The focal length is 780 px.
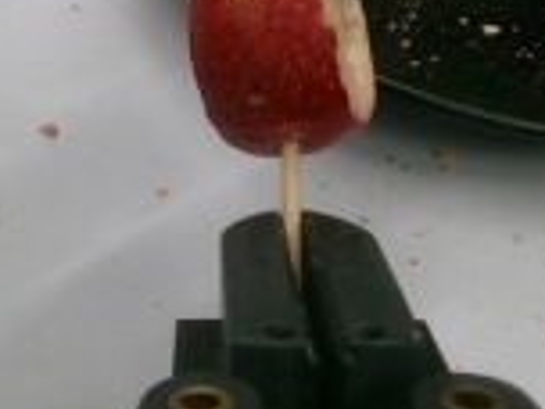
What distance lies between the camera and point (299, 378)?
0.254 ft

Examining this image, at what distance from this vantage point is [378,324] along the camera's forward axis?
0.08 metres

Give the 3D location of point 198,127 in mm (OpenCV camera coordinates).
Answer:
(-19, -19, 193)

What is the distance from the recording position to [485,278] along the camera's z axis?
178 mm

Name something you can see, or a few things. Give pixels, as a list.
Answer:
- thin wooden skewer (288, 184)

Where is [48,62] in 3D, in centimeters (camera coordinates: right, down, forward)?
(-5.8, -3.6, 19.8)

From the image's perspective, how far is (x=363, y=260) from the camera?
0.303 ft

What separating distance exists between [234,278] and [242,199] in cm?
9.2

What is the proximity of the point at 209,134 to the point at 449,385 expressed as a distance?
128 mm

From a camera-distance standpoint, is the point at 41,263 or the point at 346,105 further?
the point at 41,263

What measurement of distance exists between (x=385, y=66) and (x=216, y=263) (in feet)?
0.21

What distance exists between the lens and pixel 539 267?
0.601 ft

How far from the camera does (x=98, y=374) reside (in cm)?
14.7

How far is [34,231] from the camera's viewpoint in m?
0.16

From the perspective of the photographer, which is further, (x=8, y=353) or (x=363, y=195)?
(x=363, y=195)

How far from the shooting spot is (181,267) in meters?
0.17

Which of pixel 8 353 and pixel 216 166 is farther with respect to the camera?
pixel 216 166
